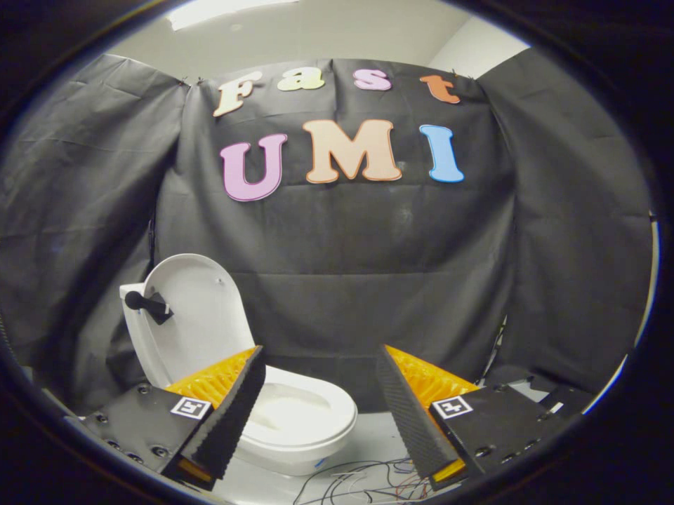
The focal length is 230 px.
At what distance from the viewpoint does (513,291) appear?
2.673 feet

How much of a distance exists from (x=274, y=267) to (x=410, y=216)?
543 millimetres

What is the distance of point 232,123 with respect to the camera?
79.3 centimetres

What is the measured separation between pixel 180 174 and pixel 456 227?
1216mm

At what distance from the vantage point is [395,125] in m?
0.776

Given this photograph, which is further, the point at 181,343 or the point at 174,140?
the point at 174,140

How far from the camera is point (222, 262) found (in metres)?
0.837

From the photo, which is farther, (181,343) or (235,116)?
(235,116)

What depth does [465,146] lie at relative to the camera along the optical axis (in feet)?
2.533

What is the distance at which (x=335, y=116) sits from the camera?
0.772m

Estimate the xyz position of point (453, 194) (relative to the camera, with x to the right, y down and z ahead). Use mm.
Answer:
(456, -262, 791)

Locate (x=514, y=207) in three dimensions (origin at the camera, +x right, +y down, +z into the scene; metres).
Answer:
(0.828, -0.247, 0.812)

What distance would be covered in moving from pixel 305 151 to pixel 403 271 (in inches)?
24.90

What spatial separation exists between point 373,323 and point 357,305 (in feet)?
0.349

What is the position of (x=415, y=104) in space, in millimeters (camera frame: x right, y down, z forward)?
(354, -759, 769)

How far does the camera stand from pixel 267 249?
832 mm

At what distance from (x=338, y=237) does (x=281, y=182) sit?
315mm

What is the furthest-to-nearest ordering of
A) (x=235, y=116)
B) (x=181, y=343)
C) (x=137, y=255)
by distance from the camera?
(x=235, y=116)
(x=137, y=255)
(x=181, y=343)

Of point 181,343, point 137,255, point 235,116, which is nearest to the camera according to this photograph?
point 181,343

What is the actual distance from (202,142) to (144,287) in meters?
0.834

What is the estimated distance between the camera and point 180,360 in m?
0.414

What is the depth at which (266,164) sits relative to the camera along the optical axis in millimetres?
800

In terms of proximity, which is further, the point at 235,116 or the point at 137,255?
the point at 235,116
